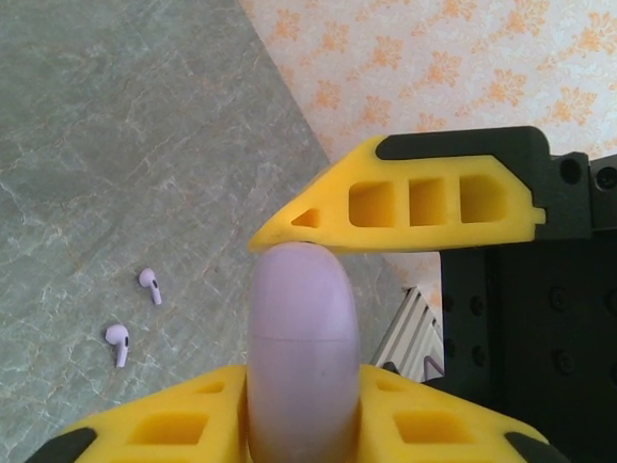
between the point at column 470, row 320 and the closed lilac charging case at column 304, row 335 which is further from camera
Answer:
the point at column 470, row 320
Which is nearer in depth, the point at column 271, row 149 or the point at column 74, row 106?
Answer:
the point at column 74, row 106
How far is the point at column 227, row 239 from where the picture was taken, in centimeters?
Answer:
46.7 centimeters
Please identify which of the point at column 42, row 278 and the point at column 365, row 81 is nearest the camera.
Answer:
the point at column 42, row 278
